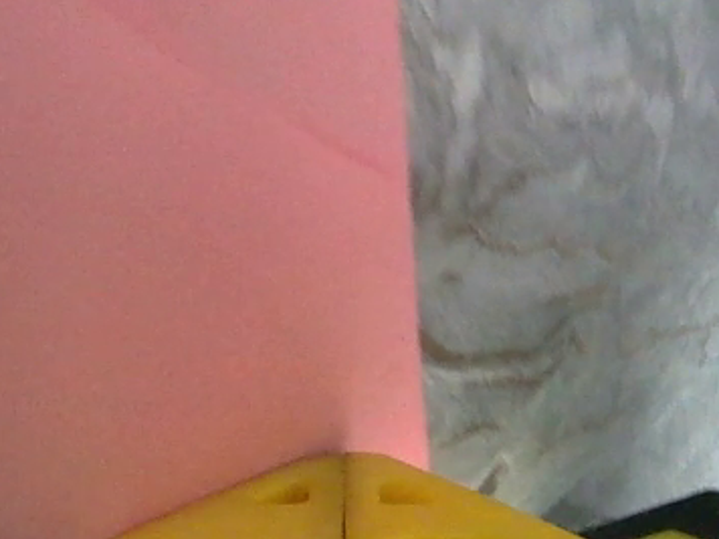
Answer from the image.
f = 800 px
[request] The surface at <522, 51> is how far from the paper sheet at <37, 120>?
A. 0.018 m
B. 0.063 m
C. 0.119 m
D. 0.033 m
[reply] B
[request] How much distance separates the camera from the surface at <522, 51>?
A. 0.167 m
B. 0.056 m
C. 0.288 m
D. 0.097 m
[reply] D
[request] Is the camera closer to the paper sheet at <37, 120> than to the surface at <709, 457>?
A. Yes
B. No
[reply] A
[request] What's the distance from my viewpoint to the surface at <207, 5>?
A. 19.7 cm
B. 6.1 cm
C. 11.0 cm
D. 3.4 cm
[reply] B
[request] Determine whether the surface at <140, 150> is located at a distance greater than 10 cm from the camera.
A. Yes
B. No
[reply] B
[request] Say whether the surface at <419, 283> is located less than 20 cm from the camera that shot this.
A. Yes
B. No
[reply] A
